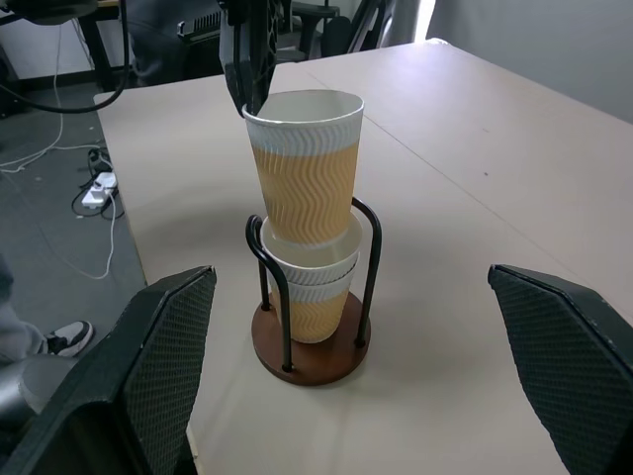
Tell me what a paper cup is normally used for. It is used for holding drinks such as coffee or tea.
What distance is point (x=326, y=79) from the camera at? 75.5 cm.
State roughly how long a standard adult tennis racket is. About 27 inches (69 cm).
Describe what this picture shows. A robot gripper holds a tan and white paper cup above other cups in a holder with a round wooden base and dark metal rods, on a pale table, with two black textured gripper fingers in the foreground.
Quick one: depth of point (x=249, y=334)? Somewhere near 33.2 cm.
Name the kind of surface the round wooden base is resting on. A pale, smooth tabletop.
